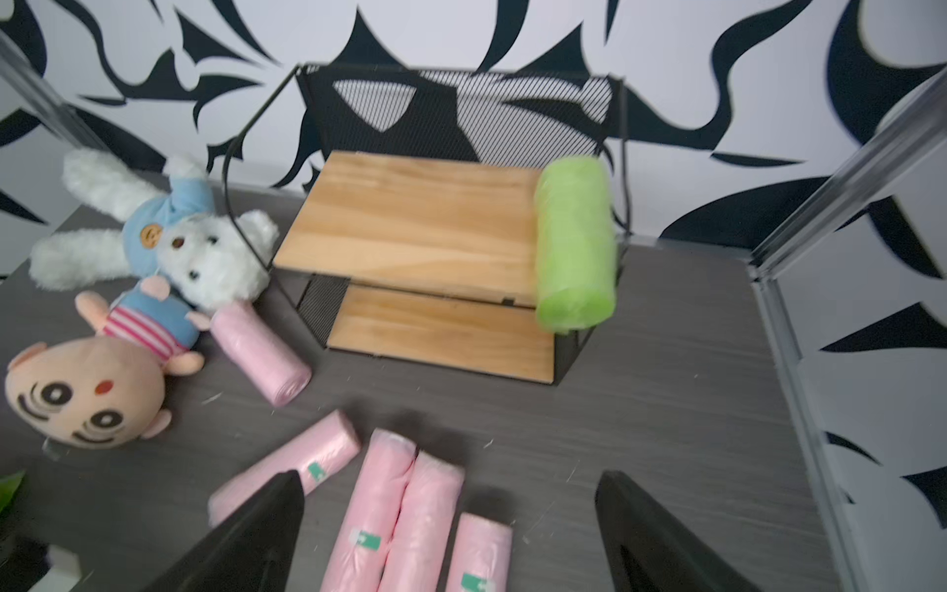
Query: If the lime green plastic trash-bag roll seen at (577, 249) and the plush doll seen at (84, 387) swapped places, would the lime green plastic trash-bag roll seen at (577, 249) look smaller to the camera afterward?
Result: yes
Query: Suppose someone stood far beyond both objects, looking straight back toward the camera. Which would be farther from them, the plush doll or the lime green plastic trash-bag roll seen at (577, 249)?
Result: the lime green plastic trash-bag roll
Query: Suppose a hand passes sideways just in front of the lens, blocking the lime green plastic trash-bag roll seen at (577, 249) earlier than the plush doll. From which side, right or left, did it enter?
Result: right
Query: Suppose a toss meant for the plush doll hit the pink roll seen at (274, 368) instead. Did it go wide to the left or right of the target, as seen by the camera?
Result: right
Query: If the picture were rotated 90 degrees clockwise, would the pink roll seen at (274, 368) appear below or above the lime green plastic trash-bag roll seen at (577, 249)?
Result: above
